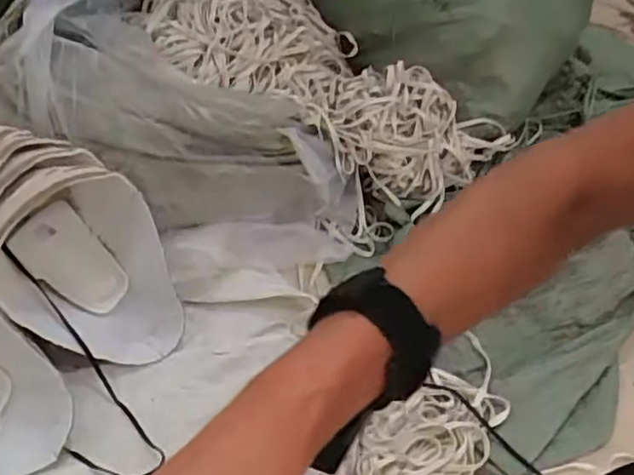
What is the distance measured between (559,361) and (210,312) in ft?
1.427

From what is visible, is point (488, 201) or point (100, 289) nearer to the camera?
point (488, 201)

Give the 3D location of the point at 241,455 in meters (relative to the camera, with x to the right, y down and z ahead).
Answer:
(-0.025, 0.074, 0.215)

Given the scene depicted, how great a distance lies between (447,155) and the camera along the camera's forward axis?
0.972 m

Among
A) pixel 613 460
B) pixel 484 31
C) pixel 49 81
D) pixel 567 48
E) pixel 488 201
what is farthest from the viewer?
pixel 567 48

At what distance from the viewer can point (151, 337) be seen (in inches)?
30.90

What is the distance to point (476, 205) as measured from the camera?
0.306 metres

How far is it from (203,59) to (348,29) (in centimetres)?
26.5

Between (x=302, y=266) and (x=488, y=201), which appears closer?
(x=488, y=201)

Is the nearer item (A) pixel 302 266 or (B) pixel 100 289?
(B) pixel 100 289

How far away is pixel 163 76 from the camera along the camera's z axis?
2.558ft

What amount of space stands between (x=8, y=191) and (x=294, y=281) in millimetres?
380

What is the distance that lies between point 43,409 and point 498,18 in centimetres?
84.4

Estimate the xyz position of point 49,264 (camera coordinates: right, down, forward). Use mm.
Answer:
(-319, 32, 748)

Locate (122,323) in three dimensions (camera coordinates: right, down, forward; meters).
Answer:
(-0.239, 0.105, 0.775)

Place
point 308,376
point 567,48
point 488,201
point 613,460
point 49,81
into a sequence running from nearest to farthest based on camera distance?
1. point 308,376
2. point 488,201
3. point 613,460
4. point 49,81
5. point 567,48

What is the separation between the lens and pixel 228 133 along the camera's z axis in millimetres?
810

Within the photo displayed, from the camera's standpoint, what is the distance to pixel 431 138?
0.923 m

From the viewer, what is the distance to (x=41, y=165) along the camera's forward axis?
0.736m

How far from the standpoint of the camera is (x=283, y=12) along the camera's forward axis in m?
0.993

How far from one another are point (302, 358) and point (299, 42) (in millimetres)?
794

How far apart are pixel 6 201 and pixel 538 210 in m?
0.589

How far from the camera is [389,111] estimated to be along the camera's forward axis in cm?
91.6
